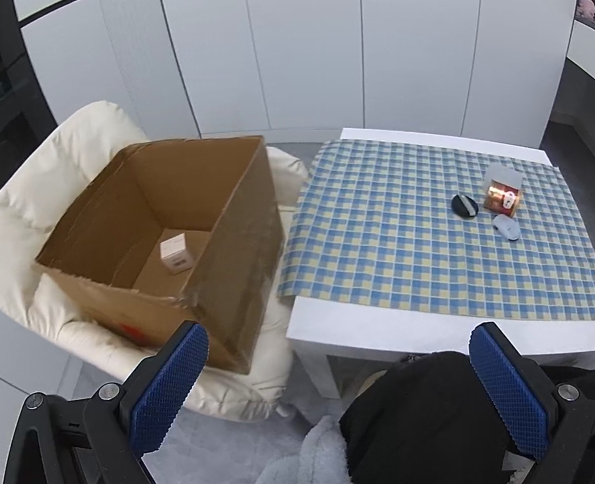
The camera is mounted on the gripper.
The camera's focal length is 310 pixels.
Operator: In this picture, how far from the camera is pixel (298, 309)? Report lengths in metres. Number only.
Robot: 0.444
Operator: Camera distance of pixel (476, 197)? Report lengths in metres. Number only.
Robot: 0.528
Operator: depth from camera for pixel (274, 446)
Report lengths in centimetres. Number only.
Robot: 69.5
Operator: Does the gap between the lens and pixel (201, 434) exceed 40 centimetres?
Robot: Yes.
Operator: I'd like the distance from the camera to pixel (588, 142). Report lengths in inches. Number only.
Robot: 48.6
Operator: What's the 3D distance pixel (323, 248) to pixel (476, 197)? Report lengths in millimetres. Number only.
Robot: 314
